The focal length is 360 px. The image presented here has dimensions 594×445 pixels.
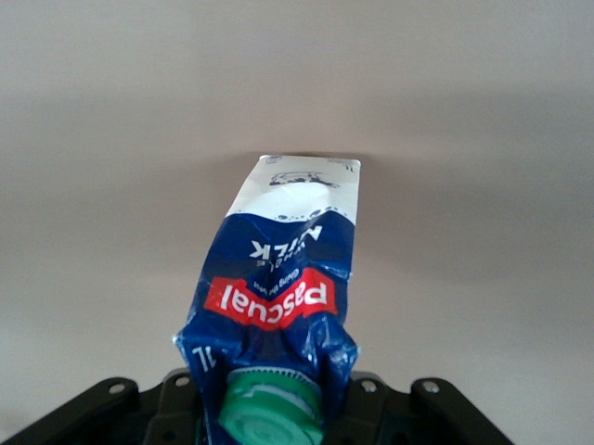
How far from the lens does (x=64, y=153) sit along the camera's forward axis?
1.061 feet

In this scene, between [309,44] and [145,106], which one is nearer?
[309,44]

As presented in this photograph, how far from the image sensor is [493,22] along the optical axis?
0.824ft

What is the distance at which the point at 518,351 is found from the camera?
386mm

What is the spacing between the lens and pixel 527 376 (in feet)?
1.32

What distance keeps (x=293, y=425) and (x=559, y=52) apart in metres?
0.30

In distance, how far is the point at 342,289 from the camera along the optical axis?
0.12m

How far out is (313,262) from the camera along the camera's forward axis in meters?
0.13

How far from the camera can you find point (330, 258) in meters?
0.14

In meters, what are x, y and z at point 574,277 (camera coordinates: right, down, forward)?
(0.262, 0.051, 0.339)

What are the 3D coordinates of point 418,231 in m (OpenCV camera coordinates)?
(0.109, 0.007, 0.330)

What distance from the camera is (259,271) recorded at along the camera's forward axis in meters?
0.14

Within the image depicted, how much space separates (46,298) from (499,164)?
487 millimetres

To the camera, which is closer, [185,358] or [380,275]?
[185,358]

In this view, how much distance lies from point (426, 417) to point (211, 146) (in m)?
0.27

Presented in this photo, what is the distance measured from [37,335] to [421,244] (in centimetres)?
46.3

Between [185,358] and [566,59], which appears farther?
[566,59]
